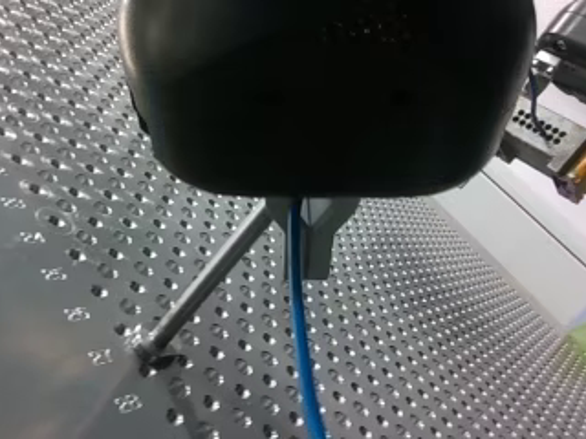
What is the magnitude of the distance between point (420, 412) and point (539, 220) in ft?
3.237

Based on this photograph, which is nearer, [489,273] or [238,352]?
[238,352]

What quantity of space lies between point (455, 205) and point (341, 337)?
97.7cm

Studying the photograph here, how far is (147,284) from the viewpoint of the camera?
24.4 centimetres

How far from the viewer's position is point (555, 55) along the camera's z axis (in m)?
0.354

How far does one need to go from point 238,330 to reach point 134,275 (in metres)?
0.056

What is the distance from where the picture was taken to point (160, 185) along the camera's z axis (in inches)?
12.59

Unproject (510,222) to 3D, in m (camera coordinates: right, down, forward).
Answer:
(0.453, 0.006, 1.193)

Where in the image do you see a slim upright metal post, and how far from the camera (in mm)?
[202,282], 201 mm

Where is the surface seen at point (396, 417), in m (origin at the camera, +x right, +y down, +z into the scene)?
(0.055, 0.105, 0.295)

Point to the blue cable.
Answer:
[299, 348]

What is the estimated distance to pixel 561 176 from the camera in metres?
0.291

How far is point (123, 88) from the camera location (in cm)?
39.1

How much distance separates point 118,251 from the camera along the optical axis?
0.249m

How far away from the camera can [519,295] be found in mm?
694

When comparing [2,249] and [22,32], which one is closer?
[2,249]

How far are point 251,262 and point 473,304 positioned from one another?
300 mm

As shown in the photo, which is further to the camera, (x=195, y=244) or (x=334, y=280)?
(x=334, y=280)

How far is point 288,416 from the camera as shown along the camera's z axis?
238mm
